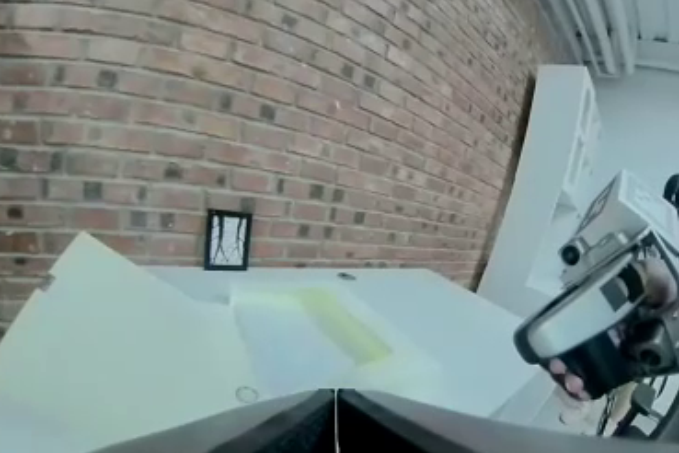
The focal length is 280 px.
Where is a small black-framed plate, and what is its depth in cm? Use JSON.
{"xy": [229, 236], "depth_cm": 67.0}
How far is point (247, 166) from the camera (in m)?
0.656
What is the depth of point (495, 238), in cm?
153.3
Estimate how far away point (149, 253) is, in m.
0.595
